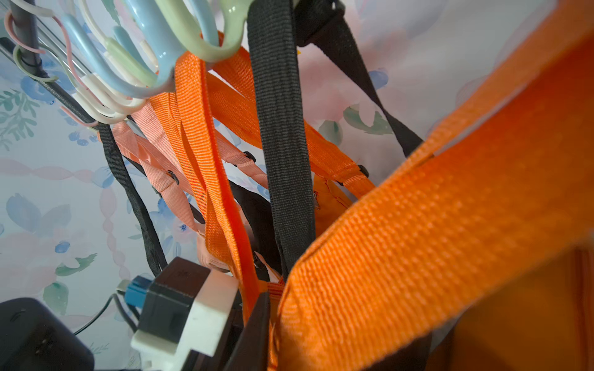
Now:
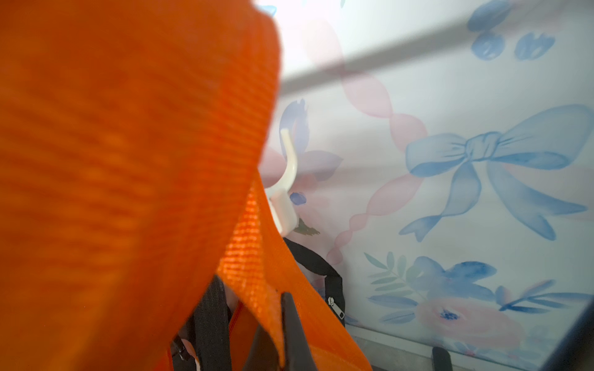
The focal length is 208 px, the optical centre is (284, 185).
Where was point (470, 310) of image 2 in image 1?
out of view
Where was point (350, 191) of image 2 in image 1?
[464, 41]
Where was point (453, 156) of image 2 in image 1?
out of view
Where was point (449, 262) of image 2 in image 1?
out of view
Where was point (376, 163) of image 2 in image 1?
out of view
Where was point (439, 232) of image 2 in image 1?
out of view
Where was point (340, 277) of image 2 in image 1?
hidden
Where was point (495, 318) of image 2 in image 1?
out of view
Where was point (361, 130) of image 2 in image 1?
out of view
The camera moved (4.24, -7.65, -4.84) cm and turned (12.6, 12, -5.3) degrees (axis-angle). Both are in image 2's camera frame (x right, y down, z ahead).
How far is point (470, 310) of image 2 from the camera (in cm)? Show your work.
Same point in image 1: out of view, so can't triangulate
Estimated depth ≈ 34.1 cm
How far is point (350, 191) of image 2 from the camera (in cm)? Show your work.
Same point in image 1: (464, 41)
Lens distortion: small, but non-square pixels can throw off triangulation
Estimated depth ≈ 31.7 cm
